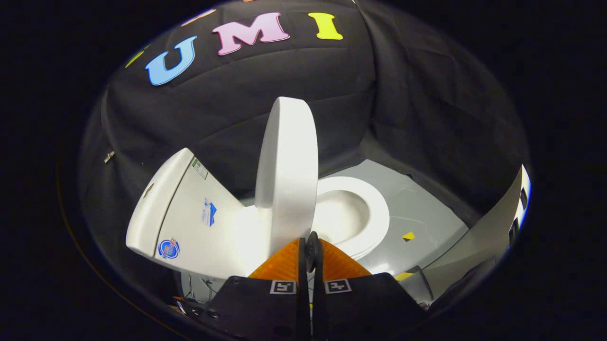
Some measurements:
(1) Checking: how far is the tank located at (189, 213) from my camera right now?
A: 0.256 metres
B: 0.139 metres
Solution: A
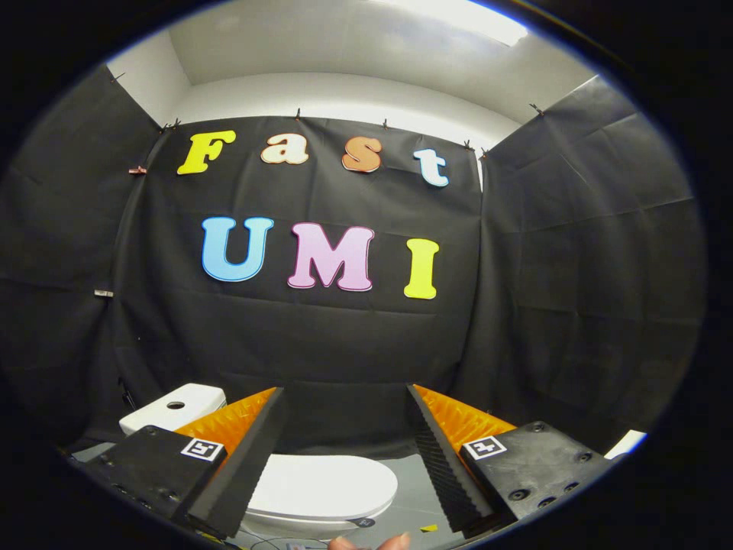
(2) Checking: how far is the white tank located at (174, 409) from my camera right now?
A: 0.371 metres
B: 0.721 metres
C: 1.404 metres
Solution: A
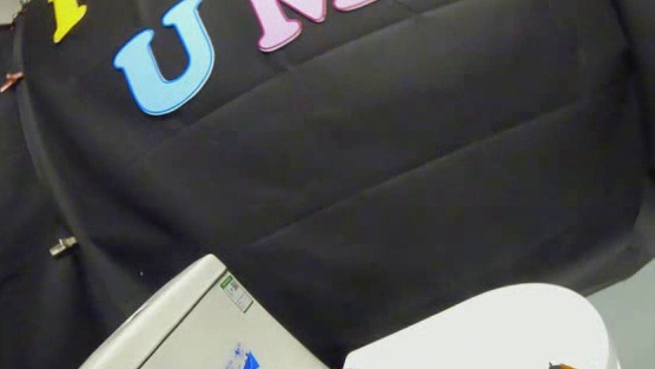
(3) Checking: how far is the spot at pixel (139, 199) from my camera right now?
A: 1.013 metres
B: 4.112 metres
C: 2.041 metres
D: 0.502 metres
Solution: A
